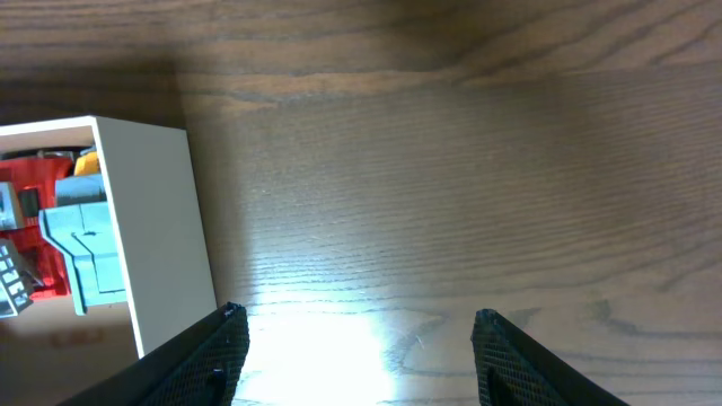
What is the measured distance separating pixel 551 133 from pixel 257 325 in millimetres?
273

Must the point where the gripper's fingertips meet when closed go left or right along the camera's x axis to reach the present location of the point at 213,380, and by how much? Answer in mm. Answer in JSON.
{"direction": "left", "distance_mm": 31}

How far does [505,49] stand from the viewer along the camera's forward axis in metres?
0.270

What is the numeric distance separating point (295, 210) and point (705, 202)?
1.057 ft

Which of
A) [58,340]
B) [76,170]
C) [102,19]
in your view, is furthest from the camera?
[58,340]

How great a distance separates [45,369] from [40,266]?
0.402ft

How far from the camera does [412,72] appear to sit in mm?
271

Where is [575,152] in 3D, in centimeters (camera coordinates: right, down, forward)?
(16.8, -3.7, 28.0)

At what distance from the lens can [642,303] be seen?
294mm

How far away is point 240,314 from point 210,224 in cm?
20.7

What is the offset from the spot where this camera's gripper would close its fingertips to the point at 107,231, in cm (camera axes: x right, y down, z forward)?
(-14.0, -1.8, 10.9)

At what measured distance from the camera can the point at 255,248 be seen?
0.931ft

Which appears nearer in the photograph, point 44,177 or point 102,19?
point 44,177

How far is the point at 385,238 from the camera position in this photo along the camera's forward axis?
285 mm

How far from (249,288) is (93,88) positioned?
0.188m

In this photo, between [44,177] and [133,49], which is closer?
[44,177]

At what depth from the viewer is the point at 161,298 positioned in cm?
20.5

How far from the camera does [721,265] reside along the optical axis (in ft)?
0.957

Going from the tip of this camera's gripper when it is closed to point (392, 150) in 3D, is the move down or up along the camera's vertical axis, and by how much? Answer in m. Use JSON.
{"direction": "up", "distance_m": 0.073}

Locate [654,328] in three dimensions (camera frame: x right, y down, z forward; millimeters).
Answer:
(244, 104, 297)

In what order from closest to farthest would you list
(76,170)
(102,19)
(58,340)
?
(76,170) → (102,19) → (58,340)

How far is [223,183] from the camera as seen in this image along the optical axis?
0.277 metres

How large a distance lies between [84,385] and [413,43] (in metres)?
0.373

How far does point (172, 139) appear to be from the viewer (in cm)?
24.7

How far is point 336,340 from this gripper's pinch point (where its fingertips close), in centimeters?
21.3

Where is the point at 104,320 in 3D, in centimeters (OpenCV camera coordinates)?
(-20.0, 9.5, 28.7)
